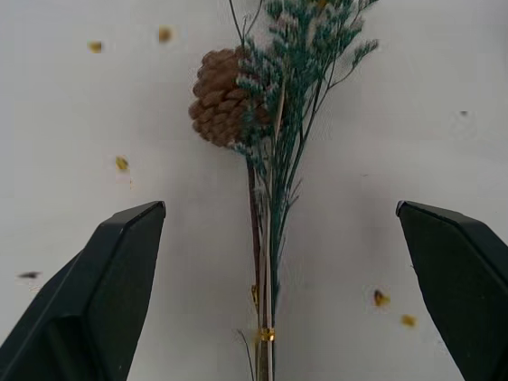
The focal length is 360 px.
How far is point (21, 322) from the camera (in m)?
0.06
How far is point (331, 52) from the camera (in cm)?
14.4
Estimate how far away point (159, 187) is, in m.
0.16
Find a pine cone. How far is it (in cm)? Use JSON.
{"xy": [216, 113], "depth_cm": 14.5}
